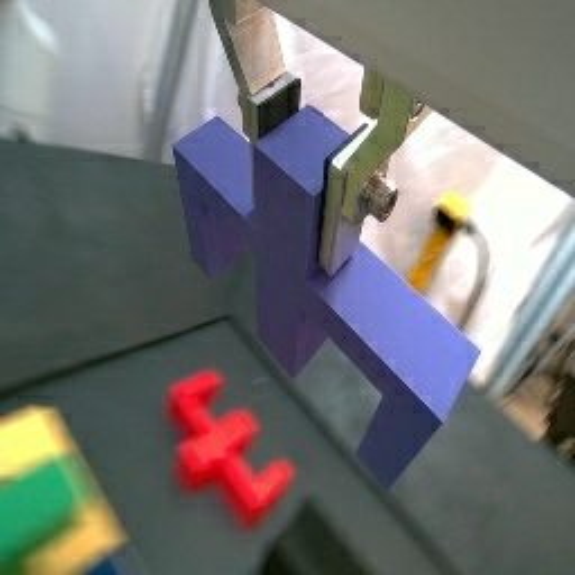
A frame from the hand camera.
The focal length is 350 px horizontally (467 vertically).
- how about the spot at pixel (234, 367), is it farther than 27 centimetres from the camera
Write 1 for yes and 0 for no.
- 1
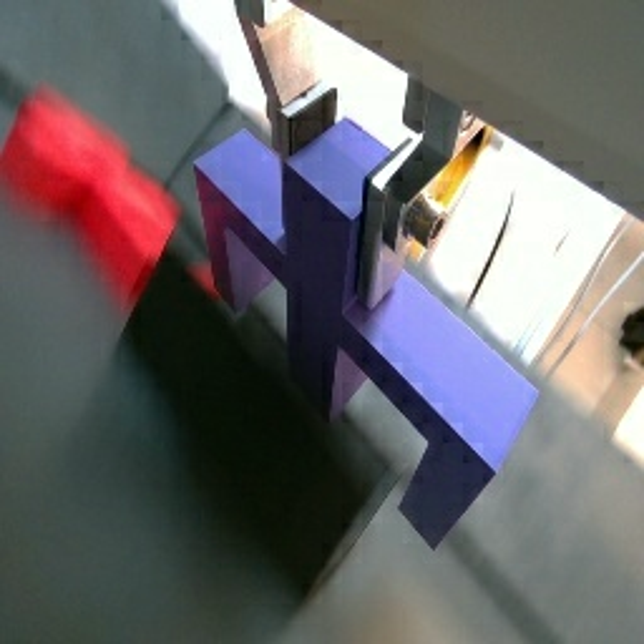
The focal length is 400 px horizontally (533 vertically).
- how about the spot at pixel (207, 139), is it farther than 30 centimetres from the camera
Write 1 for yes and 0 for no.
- 1
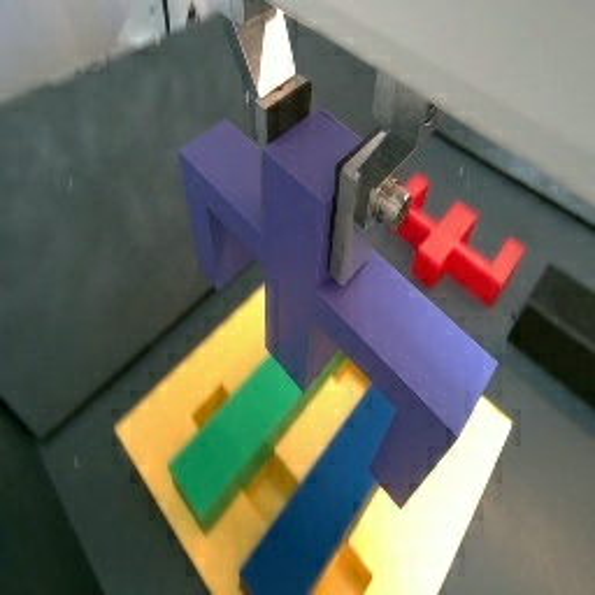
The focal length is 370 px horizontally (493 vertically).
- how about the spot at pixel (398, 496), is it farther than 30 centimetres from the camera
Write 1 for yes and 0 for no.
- 0
